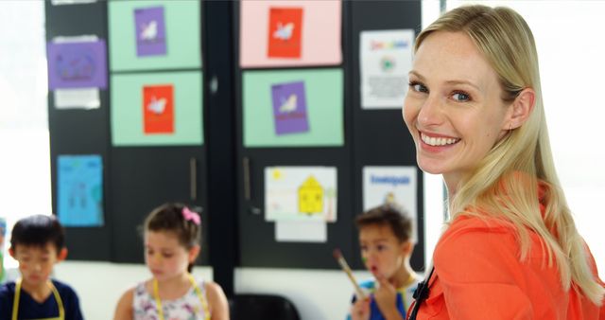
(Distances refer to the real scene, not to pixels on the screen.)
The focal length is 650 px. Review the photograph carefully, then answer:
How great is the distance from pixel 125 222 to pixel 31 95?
0.83 m

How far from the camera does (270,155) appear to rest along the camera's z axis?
312 centimetres

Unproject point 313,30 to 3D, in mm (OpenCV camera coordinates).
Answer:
(50, -599, 3018)

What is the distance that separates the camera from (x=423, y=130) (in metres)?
0.96

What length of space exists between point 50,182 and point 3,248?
2.28ft

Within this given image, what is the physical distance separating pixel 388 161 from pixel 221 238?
0.89 m

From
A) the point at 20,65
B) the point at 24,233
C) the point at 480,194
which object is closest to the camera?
the point at 480,194

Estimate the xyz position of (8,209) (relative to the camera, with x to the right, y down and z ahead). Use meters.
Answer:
(-1.54, 0.26, 3.42)

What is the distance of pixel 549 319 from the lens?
801 mm

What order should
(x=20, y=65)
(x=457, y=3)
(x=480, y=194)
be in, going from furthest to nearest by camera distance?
(x=20, y=65) → (x=457, y=3) → (x=480, y=194)

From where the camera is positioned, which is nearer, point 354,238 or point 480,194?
point 480,194

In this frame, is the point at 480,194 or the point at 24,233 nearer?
the point at 480,194

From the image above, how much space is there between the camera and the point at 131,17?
322cm

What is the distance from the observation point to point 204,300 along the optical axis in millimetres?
2359

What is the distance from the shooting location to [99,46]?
3.29m

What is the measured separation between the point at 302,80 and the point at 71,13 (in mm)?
1266

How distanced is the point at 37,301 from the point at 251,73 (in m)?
1.42

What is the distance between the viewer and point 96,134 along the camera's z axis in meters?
3.33

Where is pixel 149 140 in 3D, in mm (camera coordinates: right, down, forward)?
(-765, -97, 3256)

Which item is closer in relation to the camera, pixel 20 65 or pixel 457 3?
pixel 457 3

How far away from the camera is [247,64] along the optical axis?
3.11 meters

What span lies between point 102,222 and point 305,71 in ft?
4.28

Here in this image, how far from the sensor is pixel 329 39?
299 cm
